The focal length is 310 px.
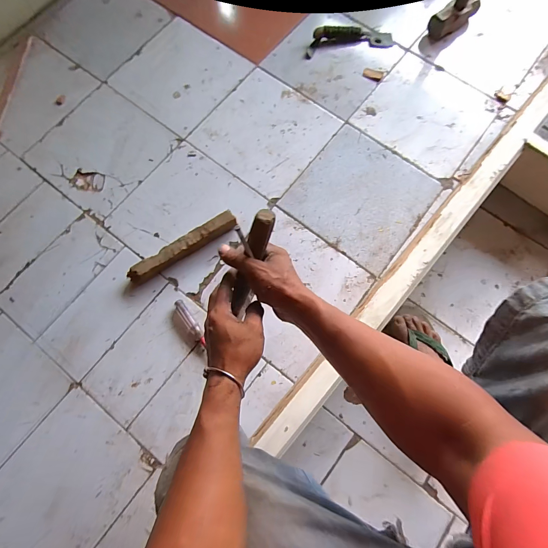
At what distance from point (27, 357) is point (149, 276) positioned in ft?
1.051

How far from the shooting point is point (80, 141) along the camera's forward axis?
84.8 cm

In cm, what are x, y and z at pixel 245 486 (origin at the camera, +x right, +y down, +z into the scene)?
(-3.3, 24.1, 35.1)

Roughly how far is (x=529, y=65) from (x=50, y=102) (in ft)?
4.472

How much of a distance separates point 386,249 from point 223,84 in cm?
65.5

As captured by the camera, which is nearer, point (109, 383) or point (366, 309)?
point (366, 309)

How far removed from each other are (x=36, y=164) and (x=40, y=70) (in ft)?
0.972

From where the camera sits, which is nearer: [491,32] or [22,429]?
[22,429]

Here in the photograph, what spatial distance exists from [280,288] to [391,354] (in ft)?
0.488

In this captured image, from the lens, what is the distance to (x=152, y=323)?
28.56 inches

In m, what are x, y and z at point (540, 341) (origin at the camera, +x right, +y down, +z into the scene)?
(0.269, 0.068, 0.313)

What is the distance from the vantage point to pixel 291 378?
695mm

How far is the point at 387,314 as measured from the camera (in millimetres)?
595

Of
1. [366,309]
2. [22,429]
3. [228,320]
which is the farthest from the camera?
[22,429]

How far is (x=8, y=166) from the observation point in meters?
0.823

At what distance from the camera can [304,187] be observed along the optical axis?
81.2cm

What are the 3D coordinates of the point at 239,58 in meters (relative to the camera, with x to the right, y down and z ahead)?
(-0.102, -0.631, 0.908)

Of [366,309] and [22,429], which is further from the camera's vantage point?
[22,429]

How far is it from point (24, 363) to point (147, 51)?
36.16 inches

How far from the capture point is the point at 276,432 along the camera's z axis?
0.541 metres

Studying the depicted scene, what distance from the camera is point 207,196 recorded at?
0.811 metres

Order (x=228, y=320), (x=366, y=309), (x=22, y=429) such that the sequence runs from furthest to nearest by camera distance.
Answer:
(x=22, y=429) → (x=366, y=309) → (x=228, y=320)

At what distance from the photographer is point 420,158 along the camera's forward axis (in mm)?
831
